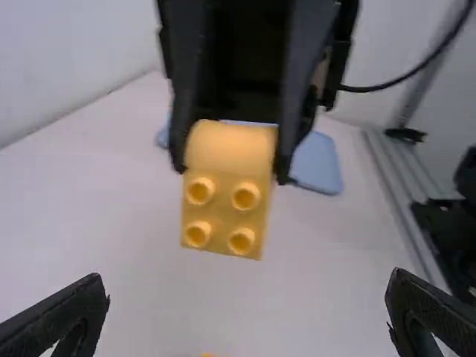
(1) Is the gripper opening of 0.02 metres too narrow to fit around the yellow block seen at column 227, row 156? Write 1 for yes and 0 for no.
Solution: 1
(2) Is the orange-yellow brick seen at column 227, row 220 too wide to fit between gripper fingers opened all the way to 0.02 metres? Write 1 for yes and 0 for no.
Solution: 1
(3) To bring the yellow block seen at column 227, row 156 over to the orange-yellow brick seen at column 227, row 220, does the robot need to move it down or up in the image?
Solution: down
